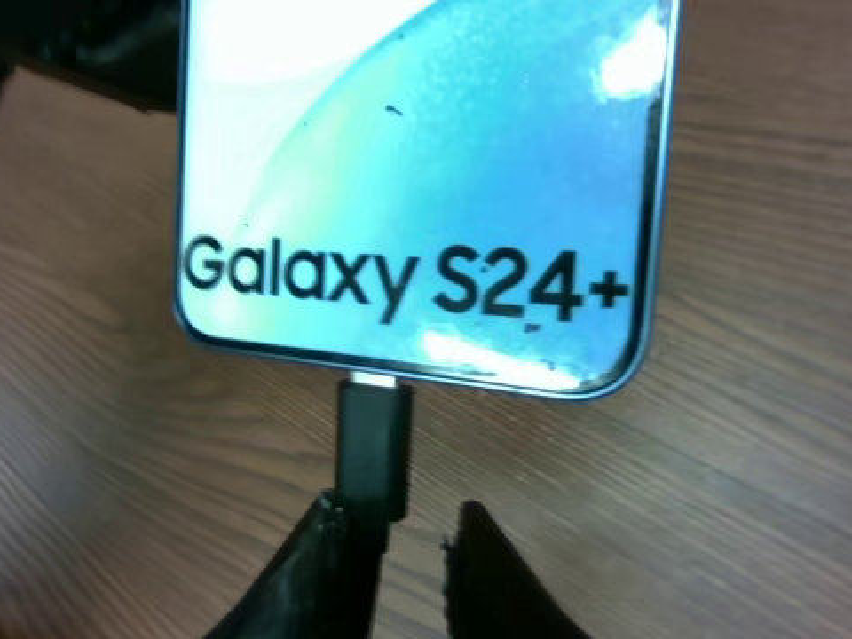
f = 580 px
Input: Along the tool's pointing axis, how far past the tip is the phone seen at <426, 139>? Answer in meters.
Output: 0.009 m
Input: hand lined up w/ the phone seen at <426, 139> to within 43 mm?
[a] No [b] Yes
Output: [a] No
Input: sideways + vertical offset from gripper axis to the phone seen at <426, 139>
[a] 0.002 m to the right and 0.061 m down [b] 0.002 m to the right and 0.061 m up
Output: [b] 0.002 m to the right and 0.061 m up
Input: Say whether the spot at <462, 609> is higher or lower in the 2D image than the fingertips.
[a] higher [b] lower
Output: [b] lower
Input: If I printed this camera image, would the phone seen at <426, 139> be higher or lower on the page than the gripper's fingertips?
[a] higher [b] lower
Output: [a] higher
